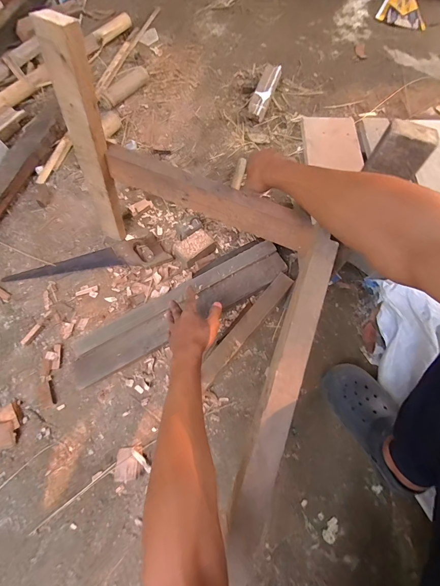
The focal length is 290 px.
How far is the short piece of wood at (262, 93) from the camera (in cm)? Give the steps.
Edge pixels: (279, 65), (255, 121)
Physical size ≈ 21.2 cm
Apparent size = sqrt((279 - 255)^2 + (121 - 65)^2) = 61 px
Distance = focal length * physical size / apparent size = 290 * 21.2 / 61 = 100.8 cm
